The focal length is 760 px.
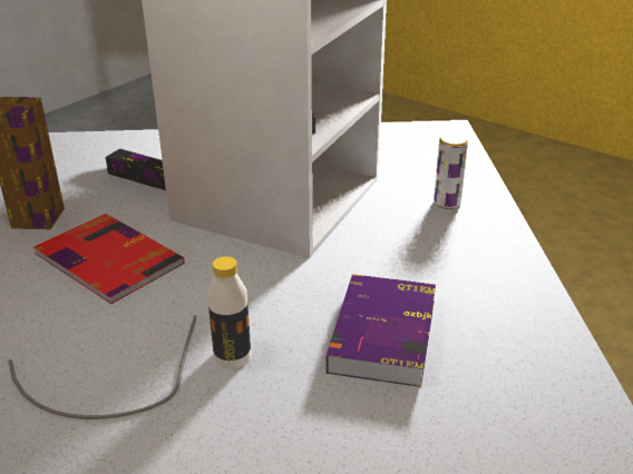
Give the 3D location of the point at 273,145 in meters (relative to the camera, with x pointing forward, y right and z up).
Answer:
(1.178, -0.066, 0.142)

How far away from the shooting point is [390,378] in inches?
39.93

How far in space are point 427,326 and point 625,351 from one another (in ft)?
5.239

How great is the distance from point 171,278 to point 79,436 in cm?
33.0

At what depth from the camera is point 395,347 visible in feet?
3.361

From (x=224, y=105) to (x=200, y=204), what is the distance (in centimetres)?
20.4

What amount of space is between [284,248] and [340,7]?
407 millimetres

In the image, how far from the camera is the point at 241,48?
3.663ft

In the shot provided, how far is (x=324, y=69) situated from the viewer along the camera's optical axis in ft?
4.612

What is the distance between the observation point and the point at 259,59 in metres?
1.112

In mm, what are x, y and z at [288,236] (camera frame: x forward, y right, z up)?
(1259, -46, 1)

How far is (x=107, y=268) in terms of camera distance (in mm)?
1218

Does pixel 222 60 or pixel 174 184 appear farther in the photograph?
pixel 174 184

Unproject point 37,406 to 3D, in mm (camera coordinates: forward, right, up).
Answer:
(984, -352, -215)

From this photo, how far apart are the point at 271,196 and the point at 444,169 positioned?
32.8 centimetres

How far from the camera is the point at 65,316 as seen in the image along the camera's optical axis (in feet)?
3.740

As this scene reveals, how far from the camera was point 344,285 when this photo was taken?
47.20 inches

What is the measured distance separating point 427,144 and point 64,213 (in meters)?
0.744

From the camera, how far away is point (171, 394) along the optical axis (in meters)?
0.995
